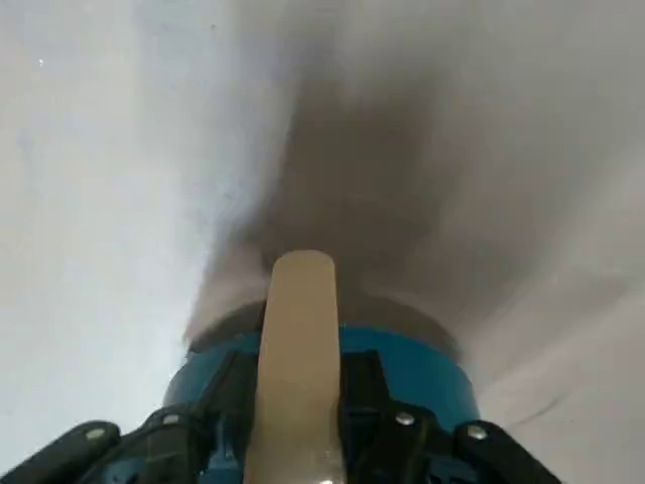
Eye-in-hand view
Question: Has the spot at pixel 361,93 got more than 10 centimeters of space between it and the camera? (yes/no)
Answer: Yes

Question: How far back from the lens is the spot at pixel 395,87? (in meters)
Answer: About 0.164 meters

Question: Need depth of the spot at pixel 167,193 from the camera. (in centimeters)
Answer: About 19.7 centimeters

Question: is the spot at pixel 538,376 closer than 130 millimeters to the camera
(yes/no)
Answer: No

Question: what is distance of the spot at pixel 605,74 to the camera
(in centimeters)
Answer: About 16.1 centimeters

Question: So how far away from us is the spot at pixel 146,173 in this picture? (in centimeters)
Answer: About 19.0 centimeters

